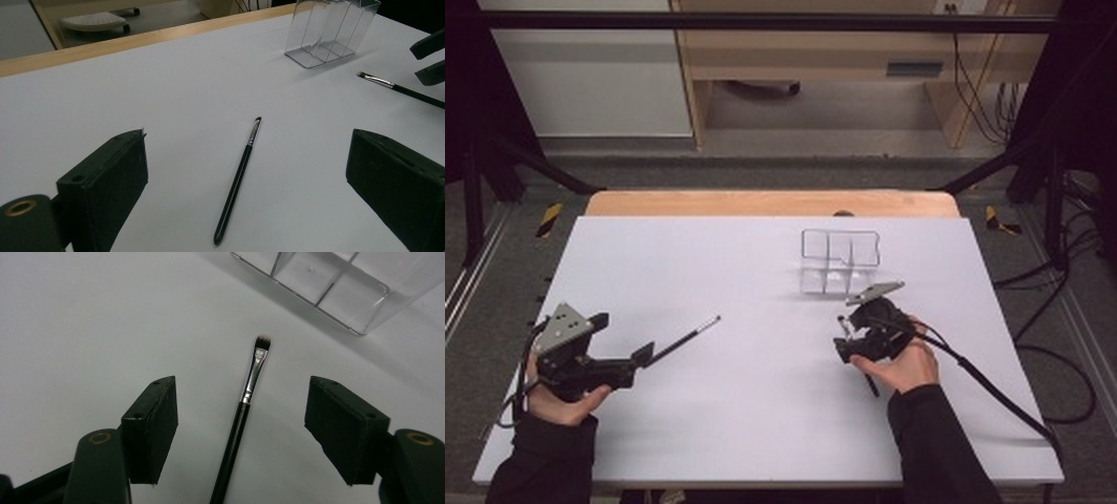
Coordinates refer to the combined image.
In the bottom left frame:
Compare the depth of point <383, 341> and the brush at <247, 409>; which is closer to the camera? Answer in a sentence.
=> Between point <383, 341> and the brush at <247, 409>, the one more in the foreground is the brush at <247, 409>.
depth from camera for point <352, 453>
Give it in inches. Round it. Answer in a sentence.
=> From the viewpoint of this photo, point <352, 453> is 3 inches away.
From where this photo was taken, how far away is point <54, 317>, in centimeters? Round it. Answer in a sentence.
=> Seen from the camera, point <54, 317> lies at a depth of 16 centimeters.
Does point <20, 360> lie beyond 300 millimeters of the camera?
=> nope
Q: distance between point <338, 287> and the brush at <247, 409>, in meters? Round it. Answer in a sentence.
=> Going straight from point <338, 287> to the brush at <247, 409> covers 0.12 meters.
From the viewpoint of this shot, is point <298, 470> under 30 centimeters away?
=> yep
